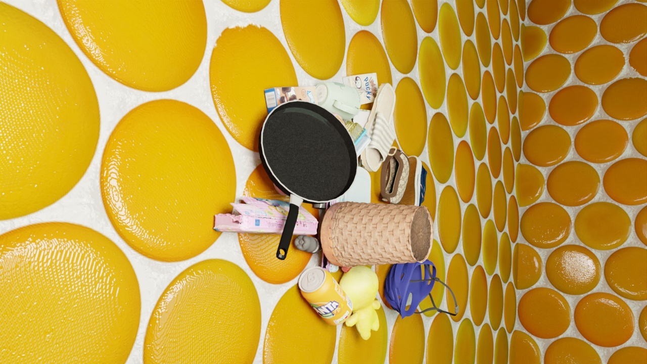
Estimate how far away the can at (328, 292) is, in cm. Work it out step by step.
Edges: (303, 271), (344, 321)
Actual size ≈ 15.0 cm
Size in the image = sqrt((344 - 303)^2 + (321 - 271)^2) = 65 px
Focal length ≈ 460 px
Distance = focal length * actual size / size in the image = 460 * 15.0 / 65 = 106.2 cm
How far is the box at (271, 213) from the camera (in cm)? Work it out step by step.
Edges: (215, 215), (316, 220)
Actual size ≈ 20.3 cm
Size in the image = sqrt((316 - 215)^2 + (220 - 215)^2) = 101 px
Distance = focal length * actual size / size in the image = 460 * 20.3 / 101 = 92.5 cm
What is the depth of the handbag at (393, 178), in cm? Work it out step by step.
Edges: (399, 149), (390, 203)
Actual size ≈ 16.0 cm
Size in the image = sqrt((399 - 390)^2 + (203 - 149)^2) = 55 px
Distance = focal length * actual size / size in the image = 460 * 16.0 / 55 = 133.8 cm
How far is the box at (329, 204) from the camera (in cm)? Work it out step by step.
Edges: (333, 199), (329, 271)
Actual size ≈ 17.3 cm
Size in the image = sqrt((333 - 329)^2 + (271 - 199)^2) = 72 px
Distance = focal length * actual size / size in the image = 460 * 17.3 / 72 = 110.5 cm
